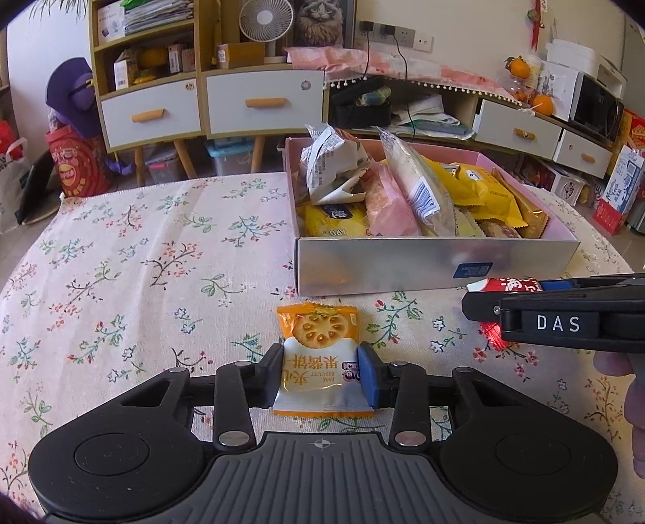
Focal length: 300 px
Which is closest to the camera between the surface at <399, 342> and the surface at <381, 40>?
the surface at <399, 342>
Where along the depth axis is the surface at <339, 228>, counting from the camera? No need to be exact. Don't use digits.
twenty-one centimetres
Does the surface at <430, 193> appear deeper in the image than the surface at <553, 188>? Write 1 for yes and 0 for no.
0
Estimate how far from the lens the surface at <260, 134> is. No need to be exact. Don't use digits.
eighty-eight centimetres
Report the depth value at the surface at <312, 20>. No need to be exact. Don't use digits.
eighty centimetres
